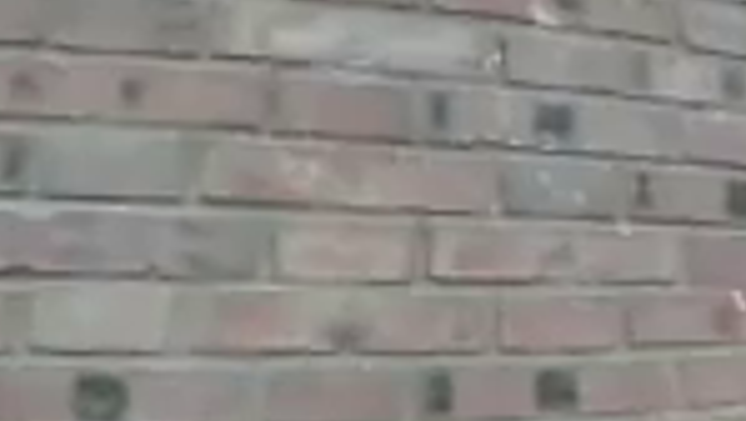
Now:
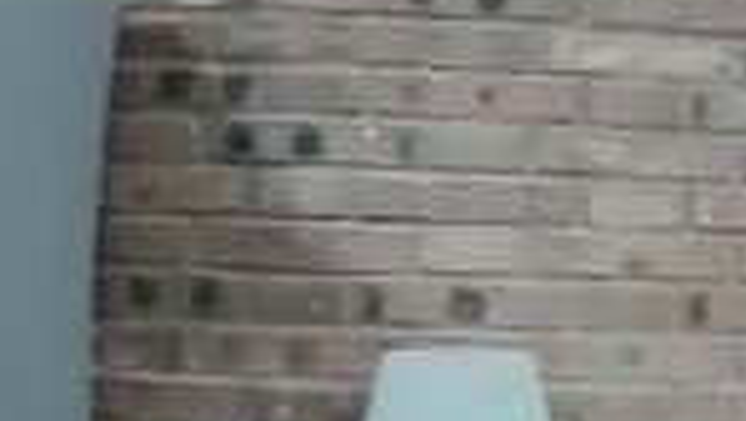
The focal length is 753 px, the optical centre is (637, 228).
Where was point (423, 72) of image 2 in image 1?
[45, 56]
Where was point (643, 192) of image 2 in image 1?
[357, 230]
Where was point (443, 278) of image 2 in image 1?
[64, 358]
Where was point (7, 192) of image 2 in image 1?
out of view
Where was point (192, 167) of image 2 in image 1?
out of view
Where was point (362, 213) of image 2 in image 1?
out of view
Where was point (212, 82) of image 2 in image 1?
out of view
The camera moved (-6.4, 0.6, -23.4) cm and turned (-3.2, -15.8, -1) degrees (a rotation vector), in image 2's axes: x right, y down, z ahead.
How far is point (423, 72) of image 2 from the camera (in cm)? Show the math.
In image 1: (45, 56)
Lens distortion: too large to triangulate
Depth by eye ≈ 82.2 cm
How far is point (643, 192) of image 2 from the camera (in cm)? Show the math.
In image 1: (357, 230)
Lens distortion: too large to triangulate
Depth by eye ≈ 85.6 cm
